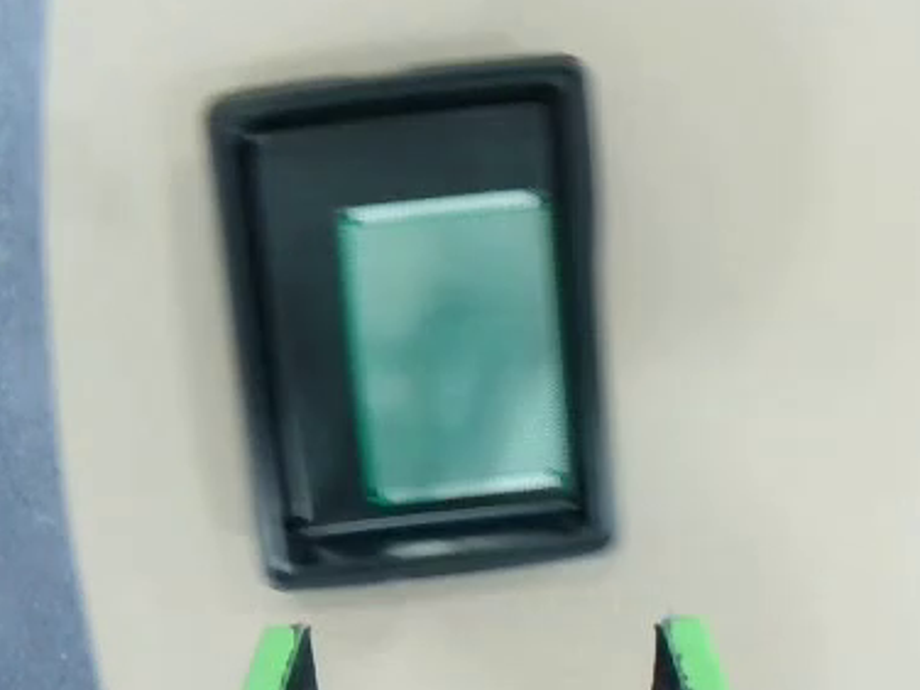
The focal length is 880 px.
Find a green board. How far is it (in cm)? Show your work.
Location: (448, 280)
Edges: (442, 199), (471, 496)
Size in the image = sqrt((471 - 442)^2 + (496 - 199)^2) = 298 px
Actual size: about 11.9 cm
Depth = focal length * actual size / size in the image = 880 * 11.9 / 298 = 35.1 cm
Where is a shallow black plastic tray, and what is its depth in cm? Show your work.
Location: (497, 123)
Edges: (393, 77), (448, 571)
Size in the image = sqrt((448 - 393)^2 + (571 - 77)^2) = 497 px
Actual size: about 18.6 cm
Depth = focal length * actual size / size in the image = 880 * 18.6 / 497 = 32.9 cm
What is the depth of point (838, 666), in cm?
38.8
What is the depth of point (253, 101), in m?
0.29
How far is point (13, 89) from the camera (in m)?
1.11
